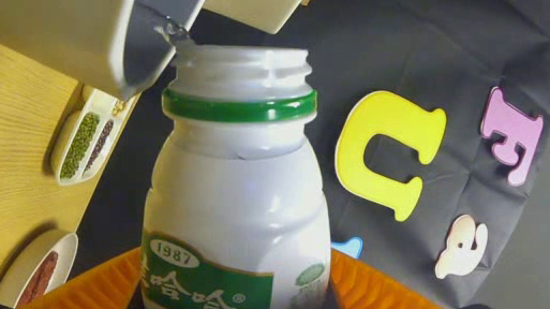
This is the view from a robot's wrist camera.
Seen from the camera, the bottle at <236, 223> lies at a depth of 8.4 cm.
Seen from the camera, the surface at <432, 105> lies at a depth of 96.7 cm.
Seen from the camera, the surface at <315, 186> lies at a depth of 9.7 cm.
Seen from the camera, the surface at <181, 250> lies at a depth of 8.6 cm.
Seen from the camera, the surface at <375, 163> lies at a depth of 90.3 cm.
